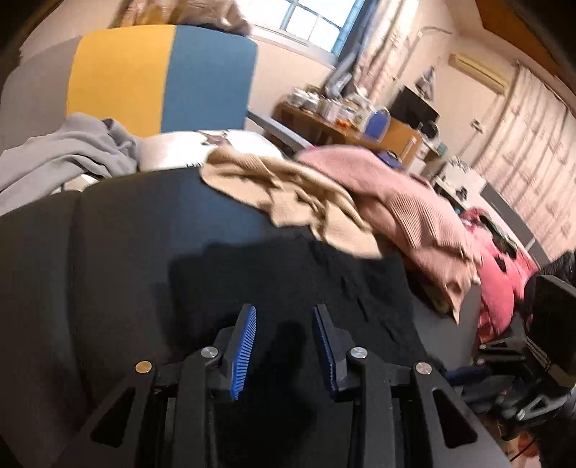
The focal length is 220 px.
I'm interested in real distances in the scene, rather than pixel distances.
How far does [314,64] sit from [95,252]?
60.29 inches

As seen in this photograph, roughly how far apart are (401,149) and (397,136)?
0.126 meters

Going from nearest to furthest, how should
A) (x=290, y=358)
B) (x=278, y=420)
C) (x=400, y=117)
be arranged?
1. (x=278, y=420)
2. (x=290, y=358)
3. (x=400, y=117)

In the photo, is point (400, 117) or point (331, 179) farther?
point (400, 117)

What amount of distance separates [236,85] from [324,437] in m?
1.017

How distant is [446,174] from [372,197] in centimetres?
252.0

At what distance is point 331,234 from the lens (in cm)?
31.5

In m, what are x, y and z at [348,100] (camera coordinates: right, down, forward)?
(0.423, -0.976, 1.146)

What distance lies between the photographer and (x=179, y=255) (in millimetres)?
222

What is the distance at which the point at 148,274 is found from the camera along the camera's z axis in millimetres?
194

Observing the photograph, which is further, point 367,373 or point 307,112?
point 307,112

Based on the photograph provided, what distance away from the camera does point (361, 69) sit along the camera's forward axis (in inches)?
41.19

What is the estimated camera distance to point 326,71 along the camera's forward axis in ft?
3.649

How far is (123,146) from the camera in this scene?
51.5 centimetres

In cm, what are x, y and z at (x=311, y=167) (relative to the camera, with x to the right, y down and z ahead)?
(5.0, -14.8, 37.0)

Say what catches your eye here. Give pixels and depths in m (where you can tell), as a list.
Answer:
- black garment (288, 274): 0.179 m
- beige sweater (284, 194): 0.324 m
- grey garment (61, 155)

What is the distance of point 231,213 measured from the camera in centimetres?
29.8

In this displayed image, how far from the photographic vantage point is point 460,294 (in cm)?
27.4
